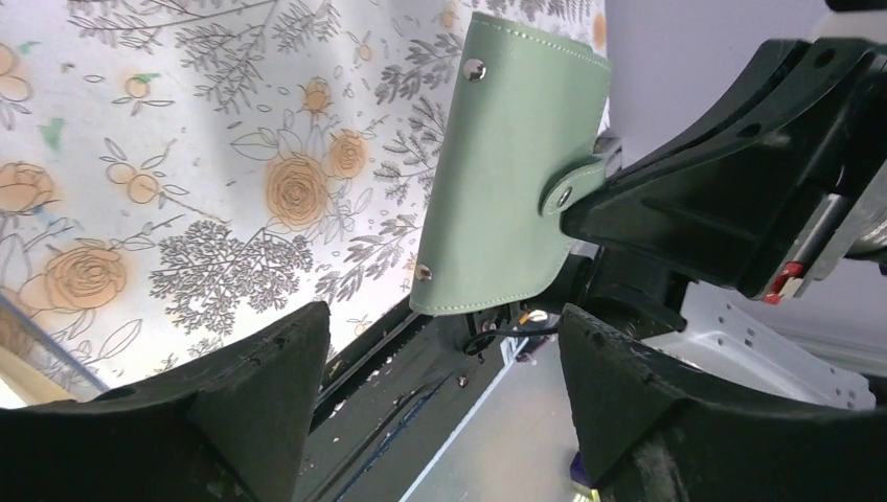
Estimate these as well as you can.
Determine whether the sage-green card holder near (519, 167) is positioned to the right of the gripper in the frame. Yes
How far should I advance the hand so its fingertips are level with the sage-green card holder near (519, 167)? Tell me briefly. 4.6 cm more.
